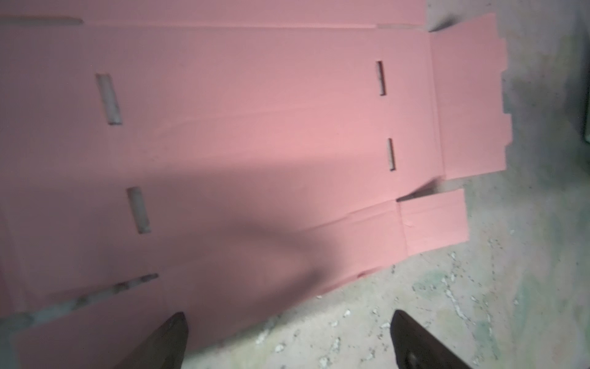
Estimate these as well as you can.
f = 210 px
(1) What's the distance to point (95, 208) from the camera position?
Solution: The camera is 8.9 cm from point (95, 208).
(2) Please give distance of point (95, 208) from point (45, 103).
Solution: The distance is about 4.3 cm.
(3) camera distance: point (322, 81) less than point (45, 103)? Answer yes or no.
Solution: No.
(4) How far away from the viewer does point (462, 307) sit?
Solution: The depth is 16.8 cm.
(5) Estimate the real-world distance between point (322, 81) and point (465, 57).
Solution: Estimated: 11.3 cm.
